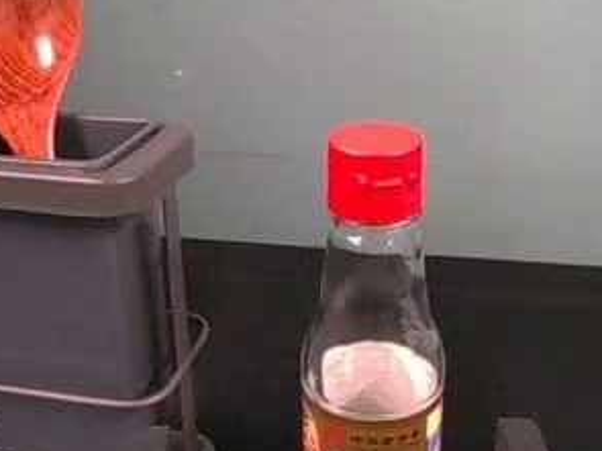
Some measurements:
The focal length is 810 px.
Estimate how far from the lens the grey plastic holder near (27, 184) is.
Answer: About 24 centimeters
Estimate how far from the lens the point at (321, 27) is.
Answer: About 79 centimeters
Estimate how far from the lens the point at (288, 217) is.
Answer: About 89 centimeters
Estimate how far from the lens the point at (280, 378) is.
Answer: About 42 centimeters
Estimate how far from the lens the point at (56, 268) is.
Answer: About 26 centimeters
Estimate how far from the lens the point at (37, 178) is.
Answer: About 24 centimeters
